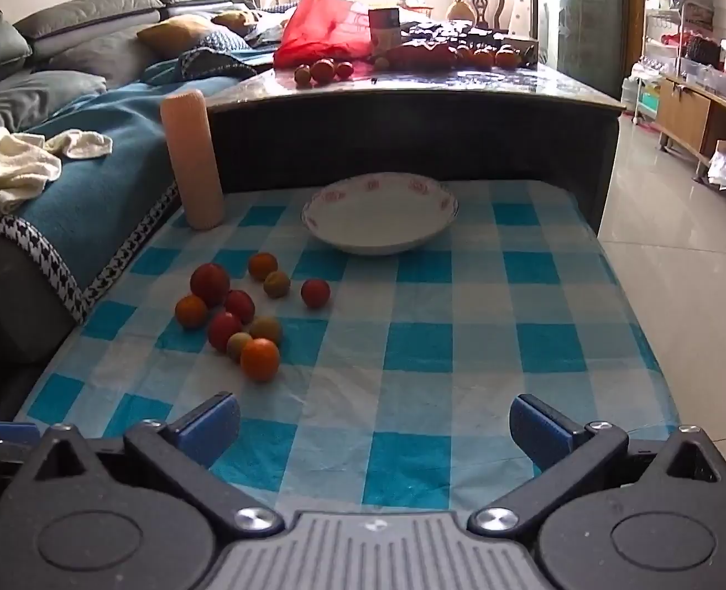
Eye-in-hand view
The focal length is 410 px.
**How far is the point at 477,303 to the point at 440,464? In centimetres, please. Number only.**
18.9

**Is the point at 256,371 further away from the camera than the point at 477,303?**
No.

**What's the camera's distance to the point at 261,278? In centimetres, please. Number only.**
44.9

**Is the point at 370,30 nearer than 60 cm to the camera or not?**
No.

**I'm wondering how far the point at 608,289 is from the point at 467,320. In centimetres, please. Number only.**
17.8

